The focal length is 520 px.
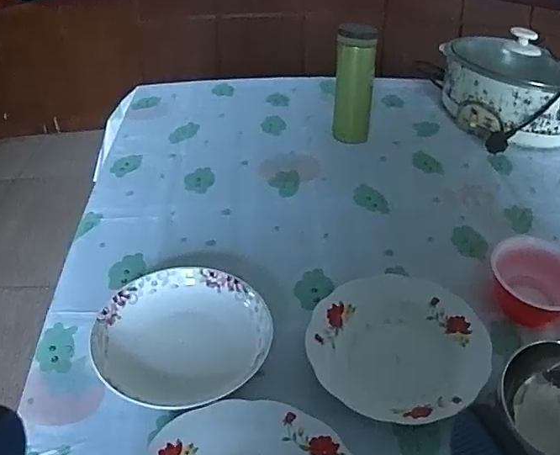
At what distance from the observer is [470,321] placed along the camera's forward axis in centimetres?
48.1

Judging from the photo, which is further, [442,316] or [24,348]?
[24,348]

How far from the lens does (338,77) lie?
0.770m

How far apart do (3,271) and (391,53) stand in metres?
2.049

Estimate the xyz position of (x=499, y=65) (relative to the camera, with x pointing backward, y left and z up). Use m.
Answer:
(-0.856, -0.405, 0.301)

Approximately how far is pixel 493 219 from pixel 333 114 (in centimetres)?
36.3

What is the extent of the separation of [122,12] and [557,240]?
228.6cm

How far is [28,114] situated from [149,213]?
2.359 metres

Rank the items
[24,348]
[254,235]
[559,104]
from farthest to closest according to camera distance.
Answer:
[24,348] > [559,104] > [254,235]

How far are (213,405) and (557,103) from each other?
2.362ft

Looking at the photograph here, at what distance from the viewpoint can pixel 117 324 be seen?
19.48 inches

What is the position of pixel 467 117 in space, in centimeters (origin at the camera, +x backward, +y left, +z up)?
(-84.2, -32.8, 19.4)

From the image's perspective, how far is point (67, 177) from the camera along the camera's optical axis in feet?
7.555

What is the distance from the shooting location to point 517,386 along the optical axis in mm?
398

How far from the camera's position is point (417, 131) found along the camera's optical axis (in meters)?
0.856

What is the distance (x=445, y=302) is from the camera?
1.653 ft

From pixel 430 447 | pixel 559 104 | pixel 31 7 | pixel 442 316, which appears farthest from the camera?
pixel 31 7

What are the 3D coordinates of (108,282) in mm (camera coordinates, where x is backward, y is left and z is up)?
(-560, 194, -61)

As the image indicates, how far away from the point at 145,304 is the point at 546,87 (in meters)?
0.692

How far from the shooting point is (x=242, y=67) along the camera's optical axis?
251.3 cm

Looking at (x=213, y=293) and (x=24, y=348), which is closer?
(x=213, y=293)

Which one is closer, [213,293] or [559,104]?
[213,293]

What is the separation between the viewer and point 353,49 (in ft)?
2.374
